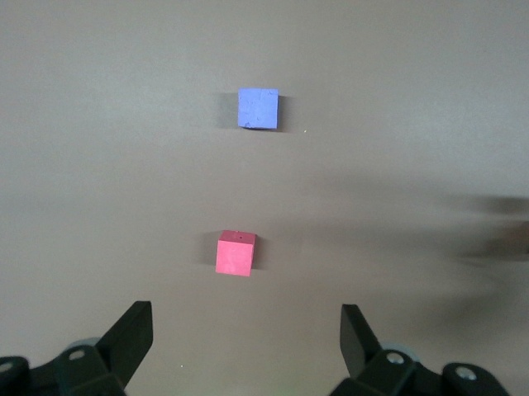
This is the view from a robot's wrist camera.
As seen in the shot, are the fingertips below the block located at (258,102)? Yes.
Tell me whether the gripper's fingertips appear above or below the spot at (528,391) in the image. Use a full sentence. The gripper's fingertips appear above the spot at (528,391) in the image.
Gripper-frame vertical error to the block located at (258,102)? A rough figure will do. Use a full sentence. In the gripper's frame, the vertical correction needed to align with the block located at (258,102) is 0.19 m up.
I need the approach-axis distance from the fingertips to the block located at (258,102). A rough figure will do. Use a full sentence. The approach-axis offset between the TCP and the block located at (258,102) is 0.35 m.
